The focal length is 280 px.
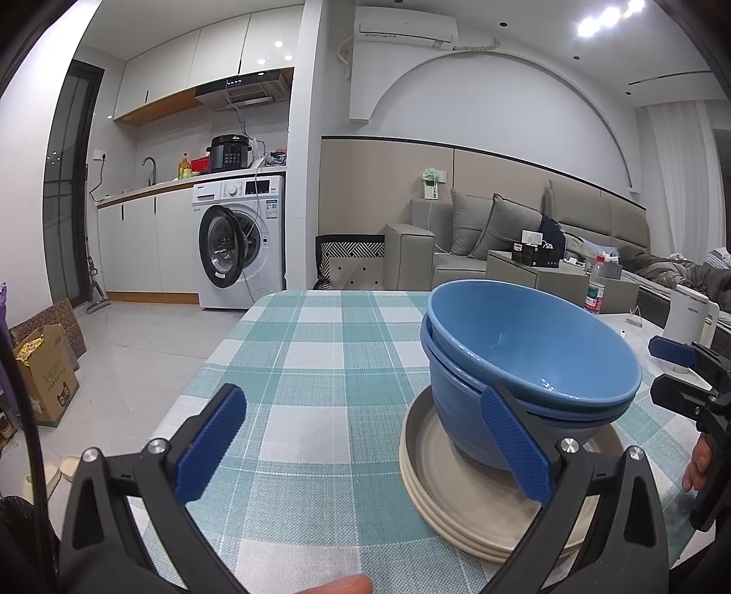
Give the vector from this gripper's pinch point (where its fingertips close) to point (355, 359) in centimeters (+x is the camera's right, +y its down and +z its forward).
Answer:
(-1.1, 3.9, 23.1)

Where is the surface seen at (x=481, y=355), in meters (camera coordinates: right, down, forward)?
(0.099, 0.043, 0.217)

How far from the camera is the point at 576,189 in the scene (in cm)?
189.9

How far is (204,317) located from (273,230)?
28.20 inches

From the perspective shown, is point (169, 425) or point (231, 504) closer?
point (231, 504)

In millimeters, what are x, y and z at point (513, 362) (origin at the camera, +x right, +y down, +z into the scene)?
(132, 52, 218)

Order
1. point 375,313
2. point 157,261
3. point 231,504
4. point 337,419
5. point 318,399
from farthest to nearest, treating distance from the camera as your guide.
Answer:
point 157,261
point 375,313
point 318,399
point 337,419
point 231,504

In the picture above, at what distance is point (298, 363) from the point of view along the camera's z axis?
34.3 centimetres

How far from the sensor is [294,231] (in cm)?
159.3

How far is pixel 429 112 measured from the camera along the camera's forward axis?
1834 mm

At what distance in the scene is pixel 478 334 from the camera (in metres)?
0.222

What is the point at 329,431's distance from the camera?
0.233 meters

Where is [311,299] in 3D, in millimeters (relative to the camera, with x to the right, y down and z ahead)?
(-110, -9, 590)

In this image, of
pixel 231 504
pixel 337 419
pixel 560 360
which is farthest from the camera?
pixel 337 419

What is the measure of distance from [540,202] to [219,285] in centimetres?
261.0

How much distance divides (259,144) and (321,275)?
1.128 m

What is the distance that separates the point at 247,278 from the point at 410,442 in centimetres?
164.5

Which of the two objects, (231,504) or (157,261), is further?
(157,261)

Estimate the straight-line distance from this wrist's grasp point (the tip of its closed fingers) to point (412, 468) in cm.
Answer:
7.3

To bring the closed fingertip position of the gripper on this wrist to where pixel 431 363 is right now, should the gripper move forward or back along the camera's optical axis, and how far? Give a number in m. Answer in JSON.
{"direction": "forward", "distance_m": 0.026}

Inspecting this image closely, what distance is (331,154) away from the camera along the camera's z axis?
1921mm

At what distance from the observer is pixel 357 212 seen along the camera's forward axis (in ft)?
6.804

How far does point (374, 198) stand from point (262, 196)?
0.899 meters

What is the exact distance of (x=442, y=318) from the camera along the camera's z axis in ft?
0.645

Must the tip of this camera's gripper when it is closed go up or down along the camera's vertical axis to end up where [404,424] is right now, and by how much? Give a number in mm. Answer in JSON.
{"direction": "down", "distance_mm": 51}

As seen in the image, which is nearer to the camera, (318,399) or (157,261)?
(318,399)

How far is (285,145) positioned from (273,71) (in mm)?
650
